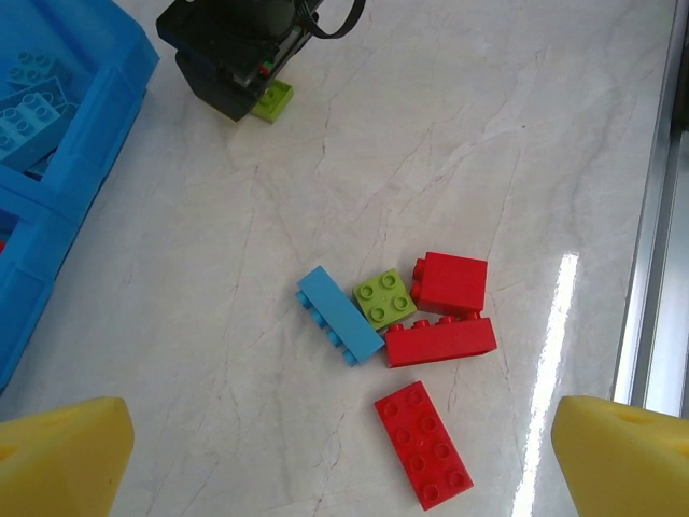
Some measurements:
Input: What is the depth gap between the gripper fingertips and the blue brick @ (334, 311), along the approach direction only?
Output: Roughly 15.0 centimetres ahead of the tips.
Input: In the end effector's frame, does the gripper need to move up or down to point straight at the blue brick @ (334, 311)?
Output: In the tool frame, pointing straight at the blue brick @ (334, 311) requires the gripper to move down.
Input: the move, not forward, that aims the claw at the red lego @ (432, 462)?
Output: The move is 5.3 centimetres right and 13.6 centimetres down.
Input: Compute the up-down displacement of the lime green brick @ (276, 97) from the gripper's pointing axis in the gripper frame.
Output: 4.2 centimetres up.
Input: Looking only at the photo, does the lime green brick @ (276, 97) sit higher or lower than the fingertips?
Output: The lime green brick @ (276, 97) is higher in the photo.
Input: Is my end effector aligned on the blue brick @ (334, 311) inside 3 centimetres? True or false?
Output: False
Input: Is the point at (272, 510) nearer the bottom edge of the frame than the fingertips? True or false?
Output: True.
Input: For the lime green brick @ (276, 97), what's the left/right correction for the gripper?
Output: I'd say 4.9 centimetres left.
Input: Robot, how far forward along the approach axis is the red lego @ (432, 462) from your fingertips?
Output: About 9.6 centimetres along the axis.
